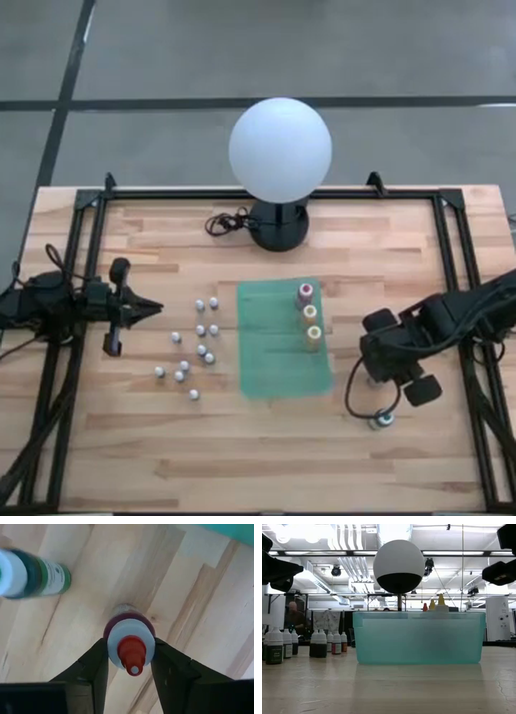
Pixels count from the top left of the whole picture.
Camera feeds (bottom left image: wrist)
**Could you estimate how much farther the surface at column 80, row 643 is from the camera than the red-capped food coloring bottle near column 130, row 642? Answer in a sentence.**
I'd say 10.7 centimeters.

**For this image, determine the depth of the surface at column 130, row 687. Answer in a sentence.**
The depth is 20.6 centimeters.

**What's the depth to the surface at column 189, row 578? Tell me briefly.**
Somewhere near 18.4 centimeters.

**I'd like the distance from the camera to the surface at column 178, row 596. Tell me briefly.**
18.7 centimeters.

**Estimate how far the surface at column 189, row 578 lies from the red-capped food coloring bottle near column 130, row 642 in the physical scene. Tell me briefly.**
Close to 12.7 centimeters.

